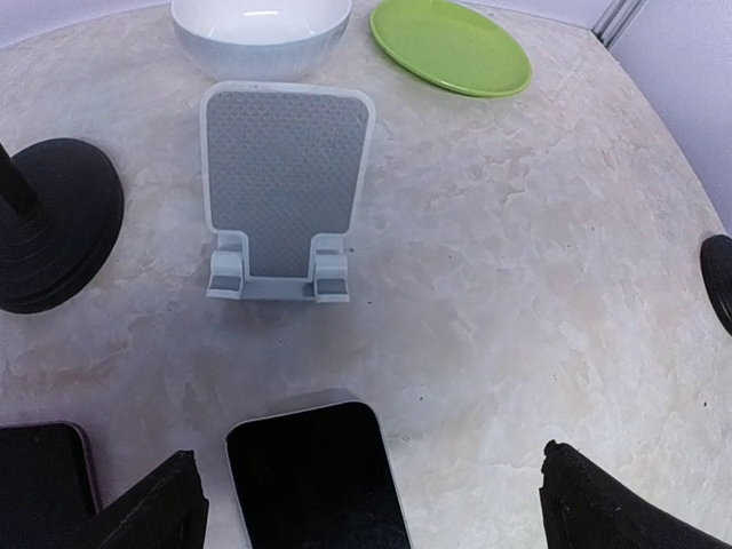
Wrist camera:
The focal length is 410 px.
[request] Determine whether the green plate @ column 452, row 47 is within 82 cm of the end-effector fingertips. (yes/no)
[reply] yes
[request] Could you tell me the side and height adjustment to line the gripper up with the grey phone stand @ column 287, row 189 (centimeters)? Use a full sentence.
[reply] To line the gripper up with the grey phone stand, it should move 3.3 cm to the left and 4.9 cm up.
[request] How far forward of the tool tip is the white bowl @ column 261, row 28, along the tool axis (centimeters)? Use a full sentence.
[reply] The approach-axis offset between the TCP and the white bowl is 24.2 cm.
[request] From the jaws, how far left or right is the white bowl (centimeters)? Use a full sentence.
[reply] The side-to-side move that centers the gripper on the white bowl is 7.7 cm to the left.
[request] The grey phone stand: how far in front of the fingers, along the direction the hand points (centimeters)? Use a full sentence.
[reply] Depth-wise, along the approach, the grey phone stand lies in front of the fingers by 9.5 cm.
[request] In the tool frame, what is the left/right and up/down move toward the black phone (centimeters)? Use a full sentence.
[reply] The in-plane displacement between the gripper axis and the black phone amounts to 2.4 cm to the left and 6.4 cm down.
